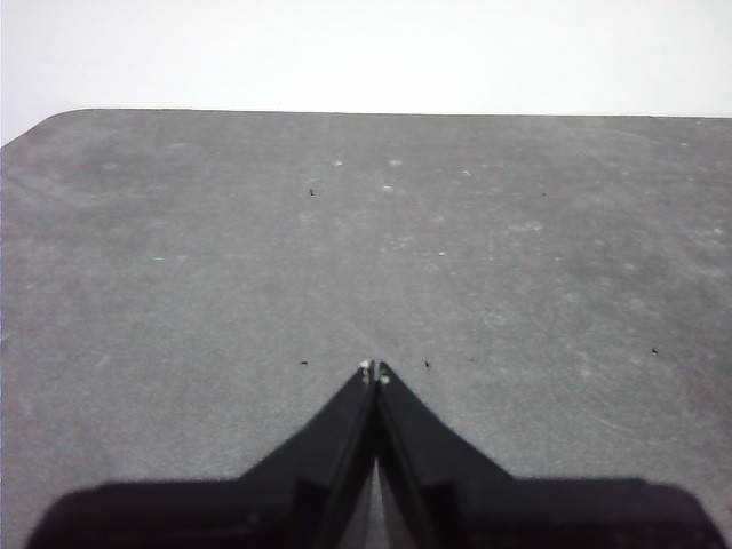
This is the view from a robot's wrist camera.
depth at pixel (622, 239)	45.3 centimeters
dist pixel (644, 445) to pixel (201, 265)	30.8 centimeters
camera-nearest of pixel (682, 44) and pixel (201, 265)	pixel (201, 265)
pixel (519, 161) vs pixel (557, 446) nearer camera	pixel (557, 446)
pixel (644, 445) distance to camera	26.7 centimeters
